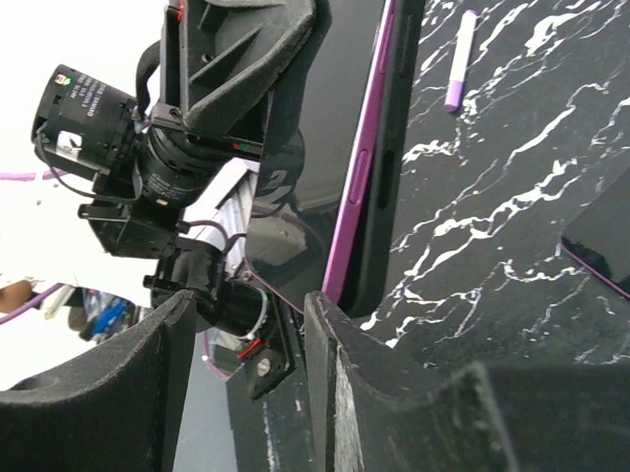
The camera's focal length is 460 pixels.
Judging from the image, how far is the surface at (529, 262) from the surface at (587, 41)?
1: 10.0 cm
2: 2.8 cm
3: 18.9 cm
4: 5.2 cm
-> 3
How far from the camera would you say the surface at (123, 406) is?
1: 6.9 cm
2: 13.9 cm
3: 3.4 cm
-> 1
Find how much deeper the surface at (529, 262) is than the surface at (256, 30) in this image.
1: 13.6 cm
2: 26.2 cm
-> 1
Checking: how far is the surface at (587, 41) from my camera right now?
1: 38.0 cm
2: 107.1 cm
3: 179.9 cm
4: 63.8 cm
-> 1
Pick the farther one: the surface at (448, 348) or the surface at (107, 115).
1: the surface at (448, 348)
2: the surface at (107, 115)
-> 1
In this picture, how far from the camera is the surface at (482, 450)?
1: 1.3 cm
2: 1.8 cm
3: 3.7 cm
4: 2.6 cm
-> 3
